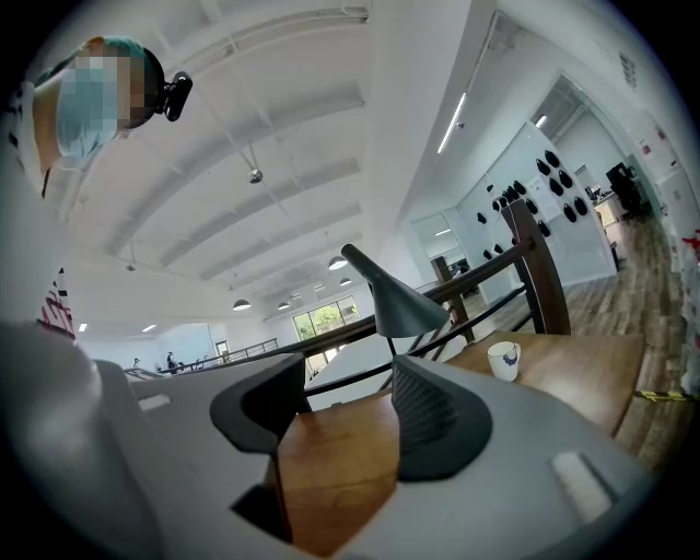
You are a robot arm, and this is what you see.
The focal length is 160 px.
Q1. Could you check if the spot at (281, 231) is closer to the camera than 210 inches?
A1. yes

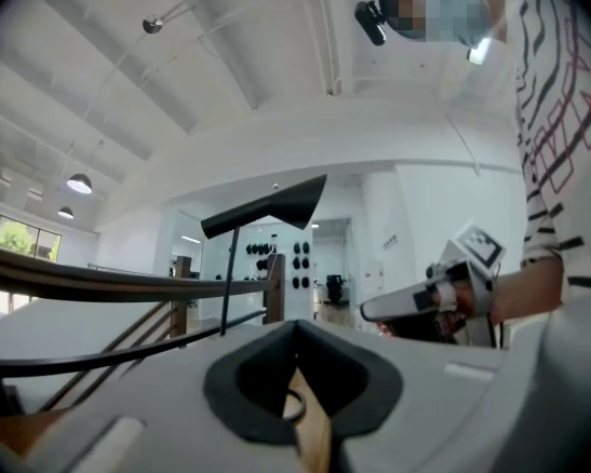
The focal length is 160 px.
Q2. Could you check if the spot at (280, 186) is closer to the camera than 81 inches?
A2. no

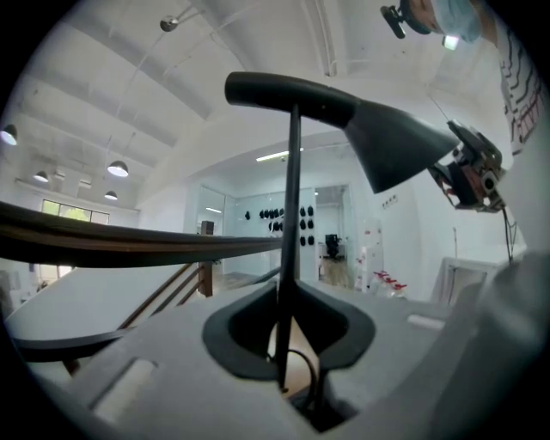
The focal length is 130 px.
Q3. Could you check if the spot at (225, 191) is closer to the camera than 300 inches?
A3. yes

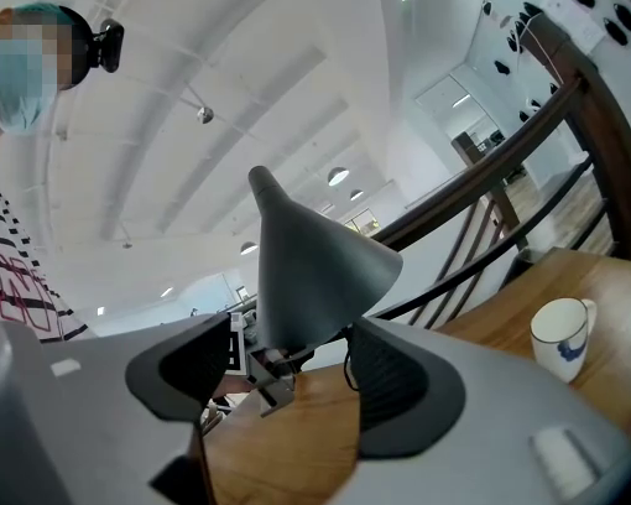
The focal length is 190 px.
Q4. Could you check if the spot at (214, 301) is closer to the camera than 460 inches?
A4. yes

